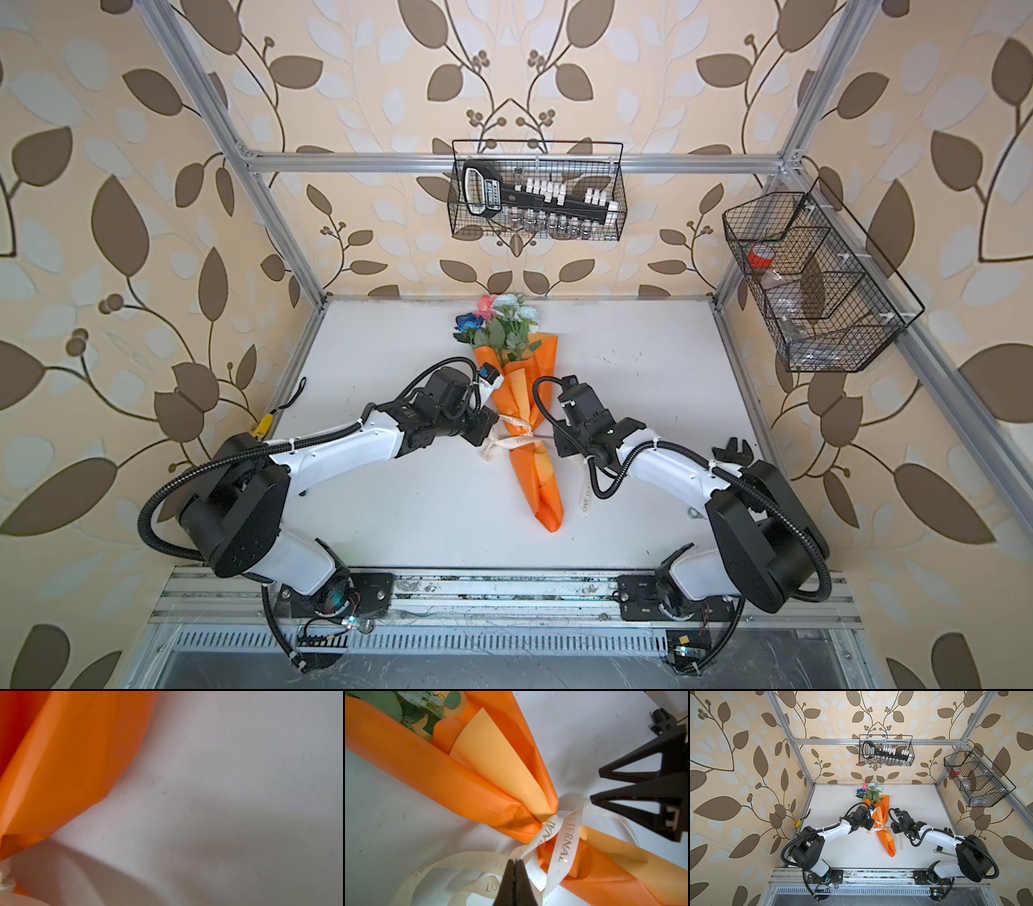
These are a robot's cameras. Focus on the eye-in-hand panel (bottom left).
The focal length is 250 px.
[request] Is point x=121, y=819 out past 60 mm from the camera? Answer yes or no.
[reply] yes
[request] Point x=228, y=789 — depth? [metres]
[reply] approximately 0.162 m
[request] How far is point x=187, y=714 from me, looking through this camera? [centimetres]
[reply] approximately 16.9 cm
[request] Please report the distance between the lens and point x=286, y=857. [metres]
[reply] approximately 0.157 m
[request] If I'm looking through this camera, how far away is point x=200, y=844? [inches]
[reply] approximately 6.1 in
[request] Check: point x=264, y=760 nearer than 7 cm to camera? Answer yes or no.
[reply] no
